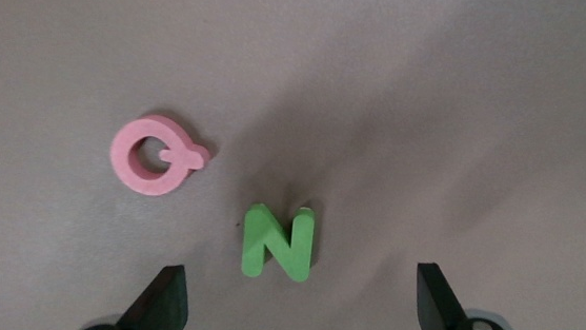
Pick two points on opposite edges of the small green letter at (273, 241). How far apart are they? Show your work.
Real size ≈ 2.9 cm
Endpoints: (244, 239), (311, 245)
Size in the image = √((311 − 244)² + (245 − 239)²) = 67 px
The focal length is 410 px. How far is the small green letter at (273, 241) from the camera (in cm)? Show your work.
Depth = focal length × real size ÷ size in the image = 410 × 2.9 ÷ 67 = 17.7 cm
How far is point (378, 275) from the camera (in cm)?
18.5
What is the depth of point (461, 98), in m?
0.169
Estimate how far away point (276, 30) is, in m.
0.165
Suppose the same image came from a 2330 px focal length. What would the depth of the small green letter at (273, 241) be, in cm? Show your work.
Depth = focal length × real size ÷ size in the image = 2330 × 2.9 ÷ 67 = 100.9 cm
